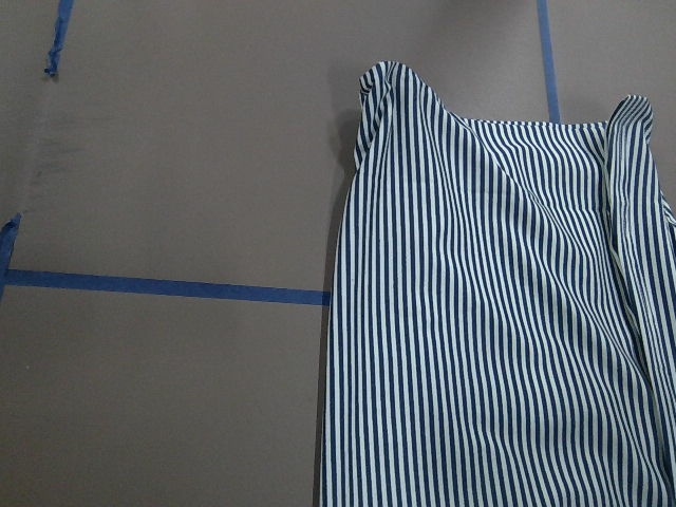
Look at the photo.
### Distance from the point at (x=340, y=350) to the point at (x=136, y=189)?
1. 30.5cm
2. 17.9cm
2

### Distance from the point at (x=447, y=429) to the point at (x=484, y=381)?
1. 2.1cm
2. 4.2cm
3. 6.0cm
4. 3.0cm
2

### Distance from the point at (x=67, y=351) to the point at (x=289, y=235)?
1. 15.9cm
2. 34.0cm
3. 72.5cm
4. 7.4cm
1

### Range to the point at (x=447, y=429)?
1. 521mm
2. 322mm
2

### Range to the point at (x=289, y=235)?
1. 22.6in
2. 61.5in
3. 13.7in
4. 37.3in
3

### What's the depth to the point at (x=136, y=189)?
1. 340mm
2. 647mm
1

